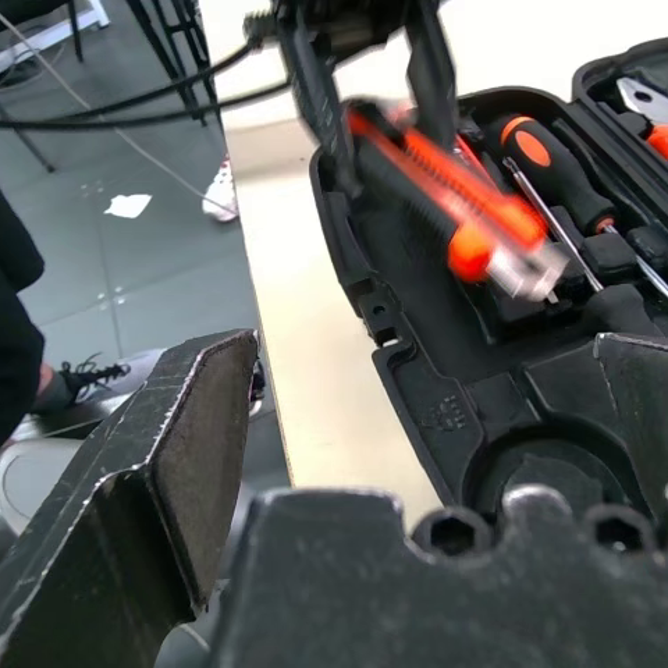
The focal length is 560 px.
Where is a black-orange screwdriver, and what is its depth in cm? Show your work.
Location: (547, 163)
Opposite edges: (537, 190), (571, 153)
Size in pixels = √((571 - 537)² + (190 - 153)²) = 50 px
Real size ≈ 2.4 cm
Distance from the camera = focal length · real size / size in pixels = 560 · 2.4 / 50 = 26.9 cm
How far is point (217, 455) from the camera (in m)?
0.077
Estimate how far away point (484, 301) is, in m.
0.233
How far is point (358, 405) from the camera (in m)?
0.226
